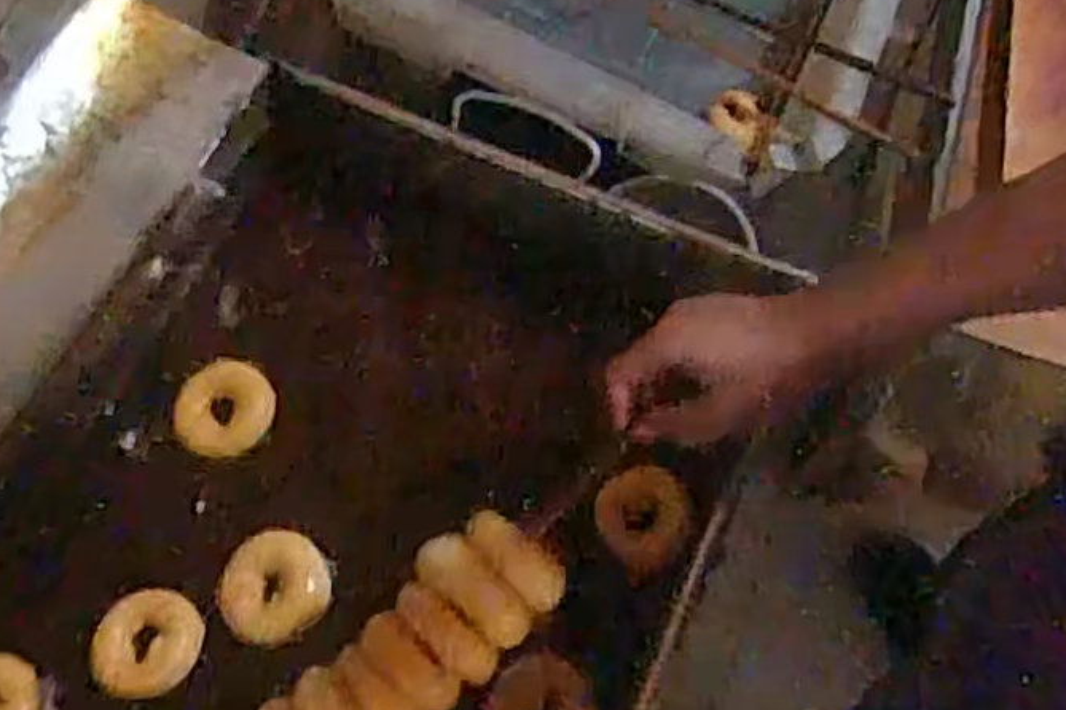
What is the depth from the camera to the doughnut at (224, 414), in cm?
86.0
